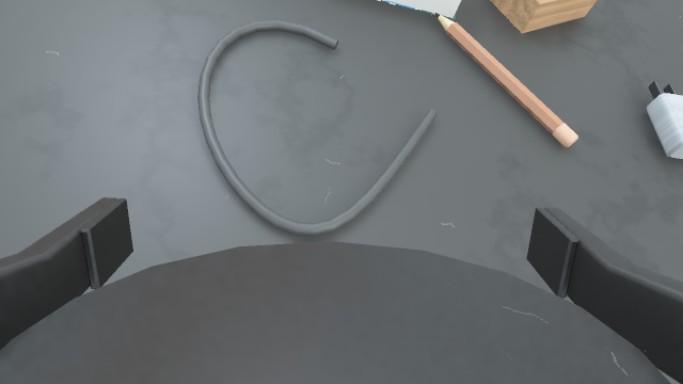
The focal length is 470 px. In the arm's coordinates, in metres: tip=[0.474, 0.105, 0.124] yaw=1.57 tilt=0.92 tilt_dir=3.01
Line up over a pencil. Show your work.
Pencil: pixel (509, 82)
Spot straight below the gripper: (288, 342)
Offset right in the image ~ 0.138 m
Offset up in the image ~ 0.181 m
Image right, in the arm's axes = (cos(yaw), sin(yaw)) = (cos(1.57), sin(1.57)) = (0.001, 1.000)
Image up, in the arm's axes = (-sin(yaw), cos(yaw)) = (-1.000, 0.001)
Move = offset right * image right + offset up * image up = 0.138 * (0.001, 1.000) + 0.181 * (-1.000, 0.001) = (-0.181, 0.138) m
Goal = tip + move = (0.474, 0.105) + (-0.181, 0.138) = (0.293, 0.243) m
Distance to move = sqrt((-0.181)**2 + 0.138**2) = 0.228 m
Lined up to begin with (within 0.02 m)? 0.228 >= 0.02, so no
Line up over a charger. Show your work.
Charger: pixel (667, 118)
Spot straight below the gripper: (288, 342)
Offset right in the image ~ 0.248 m
Offset up in the image ~ 0.163 m
Image right, in the arm's axes = (cos(yaw), sin(yaw)) = (cos(1.57), sin(1.57)) = (0.001, 1.000)
Image up, in the arm's axes = (-sin(yaw), cos(yaw)) = (-1.000, 0.001)
Move = offset right * image right + offset up * image up = 0.248 * (0.001, 1.000) + 0.163 * (-1.000, 0.001) = (-0.163, 0.248) m
Goal = tip + move = (0.474, 0.105) + (-0.163, 0.248) = (0.311, 0.353) m
Distance to move = sqrt((-0.163)**2 + 0.248**2) = 0.297 m
Lined up to begin with (within 0.02 m)? 0.297 >= 0.02, so no
